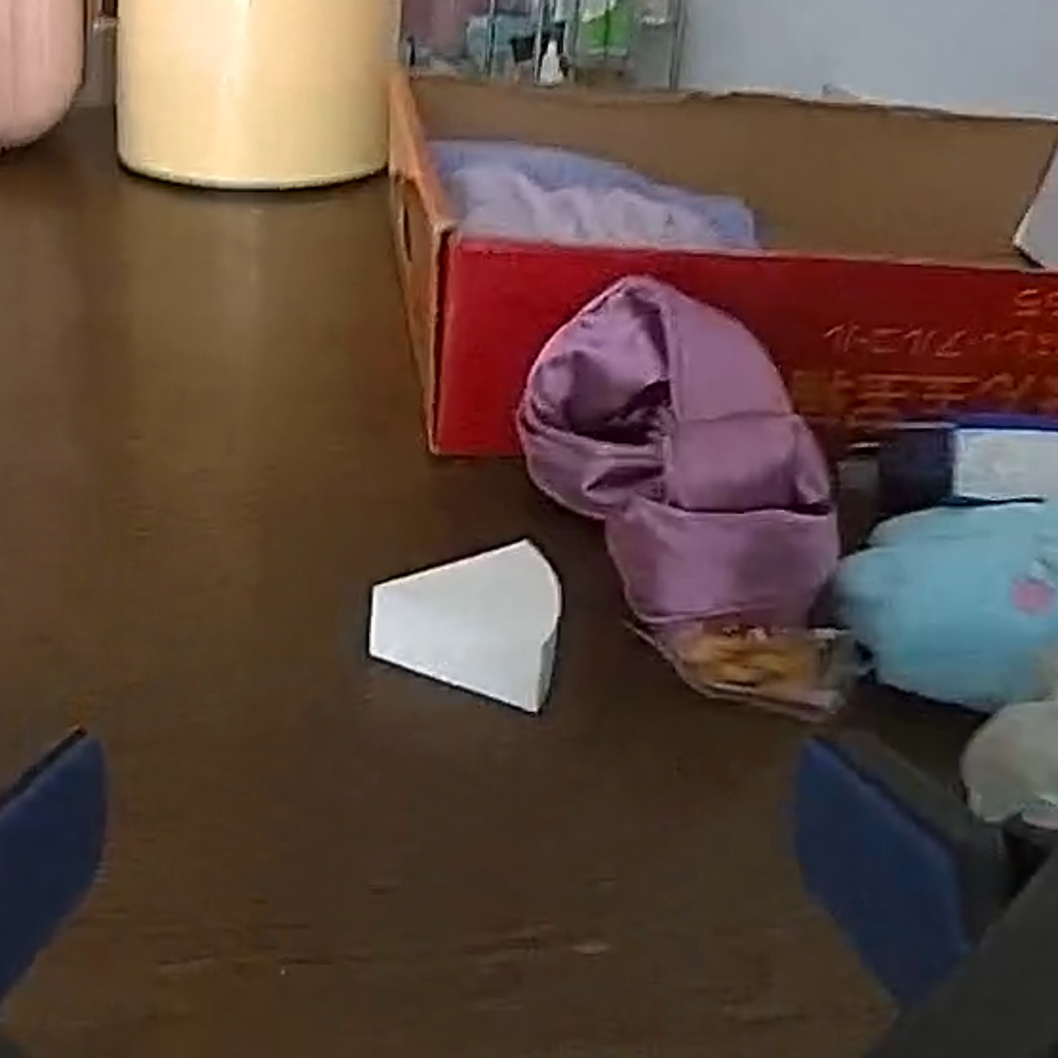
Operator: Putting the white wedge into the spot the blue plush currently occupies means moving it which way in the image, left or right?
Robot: right
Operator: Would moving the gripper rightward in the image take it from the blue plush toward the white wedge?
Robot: no
